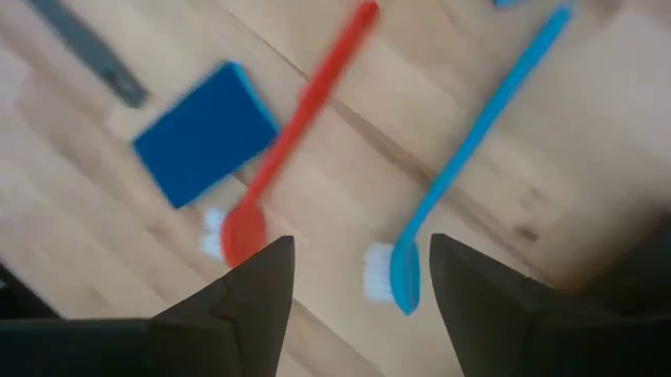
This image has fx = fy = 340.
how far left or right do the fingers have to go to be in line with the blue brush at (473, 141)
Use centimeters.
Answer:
From here, 7.2 cm right.
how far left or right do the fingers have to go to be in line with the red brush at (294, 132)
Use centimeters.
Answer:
From here, 3.7 cm left.
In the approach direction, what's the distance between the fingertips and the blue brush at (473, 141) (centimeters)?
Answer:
About 10.1 cm, forward only.
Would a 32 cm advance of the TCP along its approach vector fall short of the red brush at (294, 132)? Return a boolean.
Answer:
False
